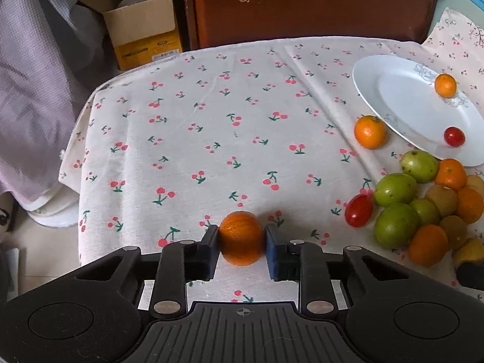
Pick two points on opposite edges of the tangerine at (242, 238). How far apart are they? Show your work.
Physical size ≈ 3.1 cm
Edge pixels: (241, 211), (243, 266)
Size in pixels = √((243 - 241)² + (266 - 211)²) = 55 px
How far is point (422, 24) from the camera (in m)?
0.359
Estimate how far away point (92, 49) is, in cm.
36.9
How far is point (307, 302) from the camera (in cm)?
6.3
